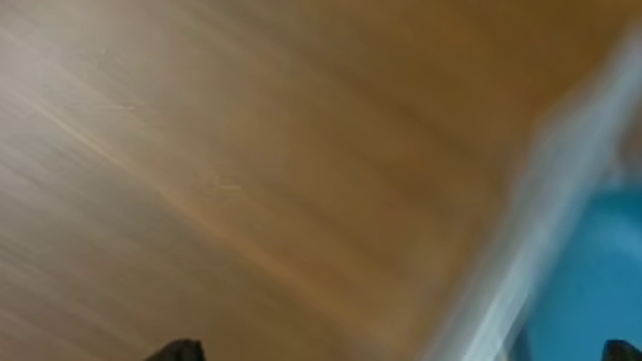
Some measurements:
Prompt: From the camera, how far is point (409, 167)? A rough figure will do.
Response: Roughly 17 in

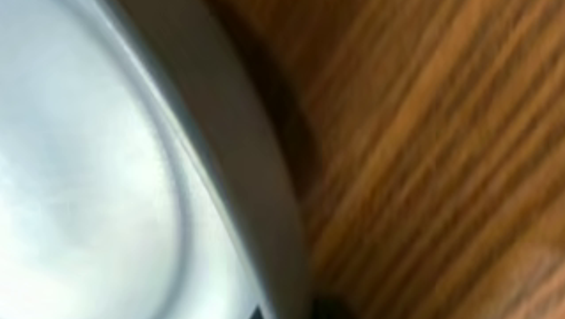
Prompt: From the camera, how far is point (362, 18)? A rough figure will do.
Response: Roughly 4 in

